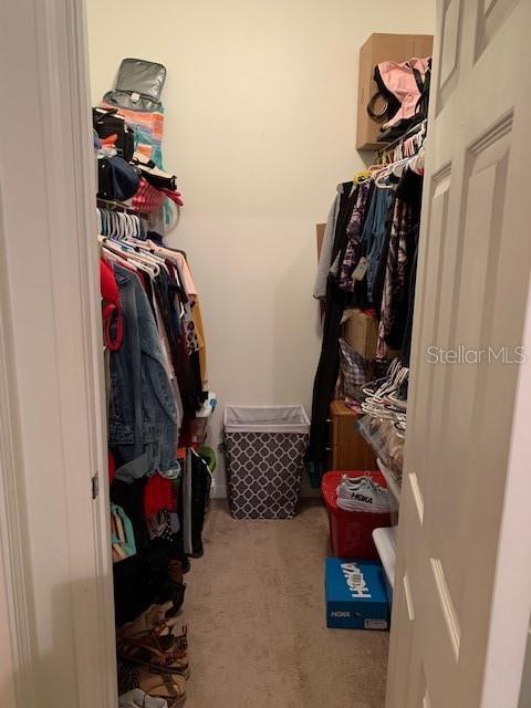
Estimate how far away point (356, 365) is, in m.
2.629
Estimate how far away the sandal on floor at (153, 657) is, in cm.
166.9
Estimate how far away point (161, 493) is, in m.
1.823
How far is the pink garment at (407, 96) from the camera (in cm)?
231.4
